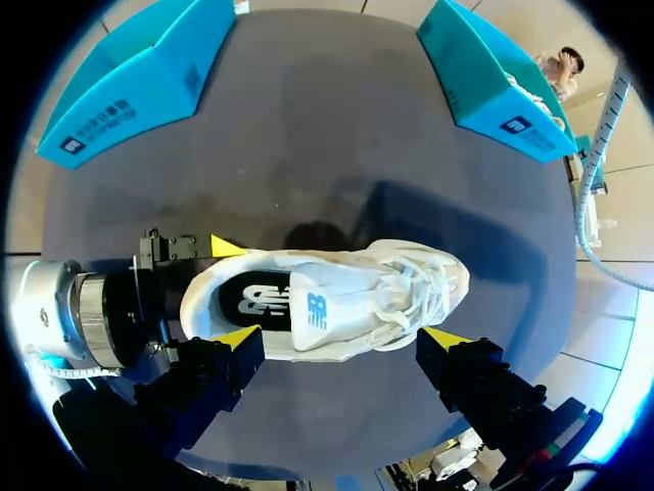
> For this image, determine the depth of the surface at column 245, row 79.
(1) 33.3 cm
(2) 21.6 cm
2
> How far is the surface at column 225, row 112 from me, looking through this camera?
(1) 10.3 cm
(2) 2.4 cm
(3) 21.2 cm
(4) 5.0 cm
3
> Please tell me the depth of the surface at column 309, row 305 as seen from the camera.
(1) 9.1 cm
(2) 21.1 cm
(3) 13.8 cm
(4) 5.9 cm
3
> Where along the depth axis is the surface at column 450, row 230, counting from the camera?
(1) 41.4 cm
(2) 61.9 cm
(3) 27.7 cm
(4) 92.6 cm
3
